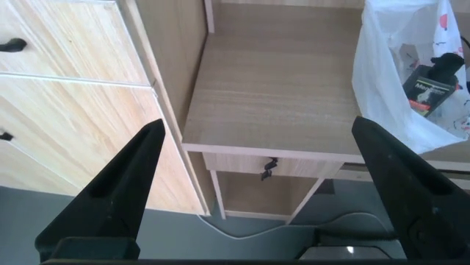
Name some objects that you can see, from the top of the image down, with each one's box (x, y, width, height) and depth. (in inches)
- white plastic bag: [352, 0, 118, 154], 21.8 in
- wooden drawer cabinet: [0, 0, 153, 85], 12.2 in
- wooden desk: [183, 4, 287, 218], 19.0 in
- wooden drawer cabinet: [0, 76, 204, 138], 20.1 in

